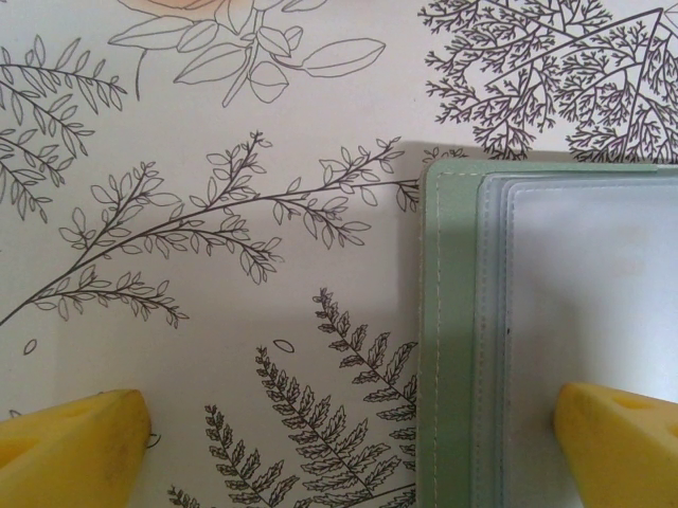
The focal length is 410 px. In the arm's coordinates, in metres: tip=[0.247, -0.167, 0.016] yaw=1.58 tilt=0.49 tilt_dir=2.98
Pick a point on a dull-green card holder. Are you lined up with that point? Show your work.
Dull-green card holder: pixel (448, 439)
Spot straight below the gripper: (348, 399)
Error right in the picture ≈ 0.023 m
Error up in the picture ≈ -0.009 m
Picture right, in the arm's axes = (cos(yaw), sin(yaw)) = (cos(1.58), sin(1.58)) = (-0.009, 1.000)
Picture up, in the arm's axes = (-sin(yaw), cos(yaw)) = (-1.000, -0.009)
Move = error right · picture right + error up · picture up = 0.023 · (-0.009, 1.000) + (-0.009) · (-1.000, -0.009) = (0.009, 0.023) m
New position = tip + move = (0.247, -0.167) + (0.009, 0.023) = (0.256, -0.144) m
Distance to move = √(0.009² + 0.023²) = 0.025 m
Lined up (within 0.02 m)? 0.025 ≥ 0.02, so no
